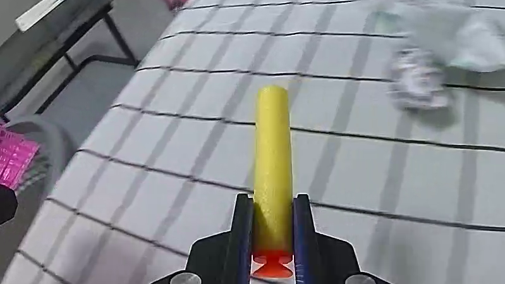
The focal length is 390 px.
**Which side of the frame, left or right, would you cut away to lose the yellow foam dart while keeping the crumpled paper ball?**
left

**With focus locked on the yellow foam dart, does the crumpled paper ball sit in front of the focus or behind the focus?**
behind the focus

**If this image were displayed normally, would the crumpled wrapper show up on the right or left half?**
right

**If the crumpled paper ball were packed so it is in the same image column as the yellow foam dart, would that mean pushing it right?**
no

